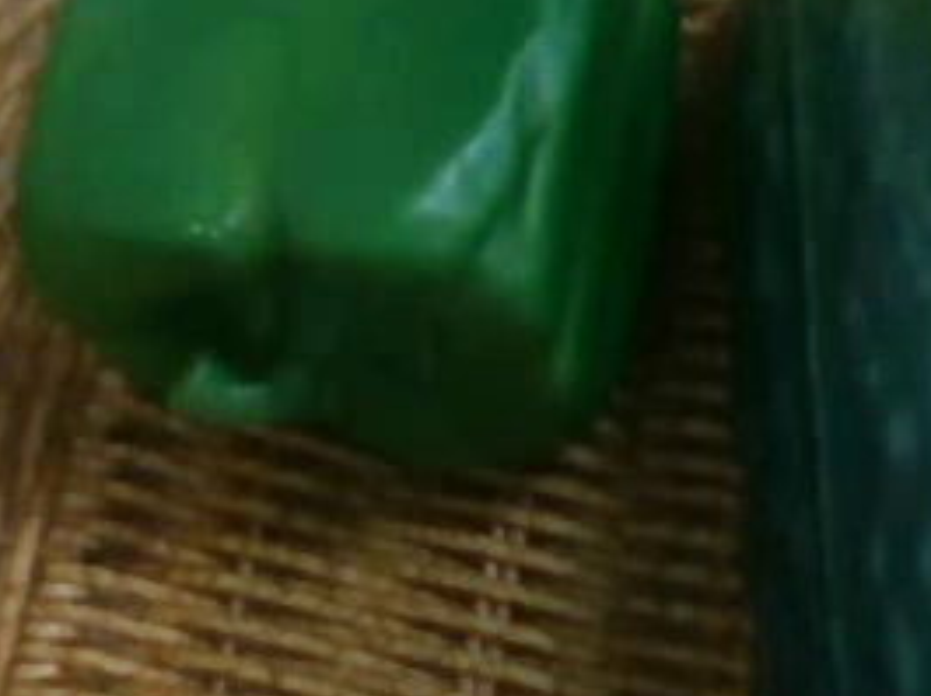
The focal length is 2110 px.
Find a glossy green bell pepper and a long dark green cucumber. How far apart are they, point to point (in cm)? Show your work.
Glossy green bell pepper: pixel (358, 82), depth ≈ 22.6 cm
Long dark green cucumber: pixel (925, 561), depth ≈ 21.3 cm
Gap in the image plane ≈ 7.8 cm
Depth gap = 22.6 - 21.3 = 1.3 cm
Total distance = √(gap in the image plane² + depth gap²) = √(7.8² + 1.3²) = 7.9 cm
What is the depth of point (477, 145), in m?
0.225
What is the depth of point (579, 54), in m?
0.234
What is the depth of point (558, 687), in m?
0.273
